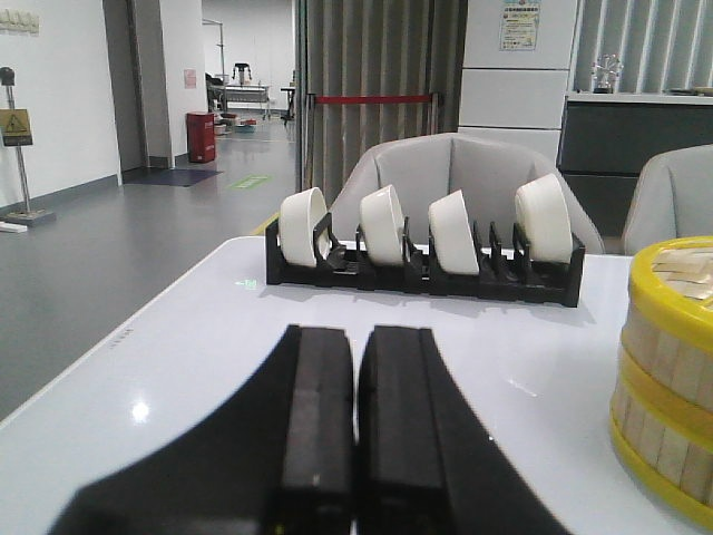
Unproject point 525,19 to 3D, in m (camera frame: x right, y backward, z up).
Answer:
(0.844, -2.766, 1.121)

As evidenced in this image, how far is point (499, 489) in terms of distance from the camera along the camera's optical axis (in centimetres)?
7.3

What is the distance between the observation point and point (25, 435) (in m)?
0.425

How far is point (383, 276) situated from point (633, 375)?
35.8 cm

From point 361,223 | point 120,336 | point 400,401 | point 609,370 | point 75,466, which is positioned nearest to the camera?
point 400,401

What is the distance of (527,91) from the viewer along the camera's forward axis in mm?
2855

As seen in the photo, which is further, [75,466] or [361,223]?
[361,223]

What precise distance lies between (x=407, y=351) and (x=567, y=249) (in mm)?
614

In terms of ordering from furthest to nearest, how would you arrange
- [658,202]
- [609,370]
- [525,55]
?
[525,55]
[658,202]
[609,370]

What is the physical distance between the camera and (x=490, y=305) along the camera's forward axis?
680 millimetres

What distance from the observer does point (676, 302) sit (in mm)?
352

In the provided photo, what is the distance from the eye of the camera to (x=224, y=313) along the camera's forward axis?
64.1 cm

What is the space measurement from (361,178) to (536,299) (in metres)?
0.423

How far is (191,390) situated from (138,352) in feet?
0.323

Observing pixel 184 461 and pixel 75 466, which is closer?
pixel 184 461

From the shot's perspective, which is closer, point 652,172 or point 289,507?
point 289,507

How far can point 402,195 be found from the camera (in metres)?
1.022

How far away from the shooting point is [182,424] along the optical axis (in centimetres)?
44.2

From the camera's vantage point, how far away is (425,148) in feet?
3.405

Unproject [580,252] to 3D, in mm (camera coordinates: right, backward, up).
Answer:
(269, -660, -12)

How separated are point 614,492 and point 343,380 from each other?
36.3cm

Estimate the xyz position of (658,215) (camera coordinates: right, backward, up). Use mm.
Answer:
(522, -954, 47)

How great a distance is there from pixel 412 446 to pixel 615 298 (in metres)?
0.711
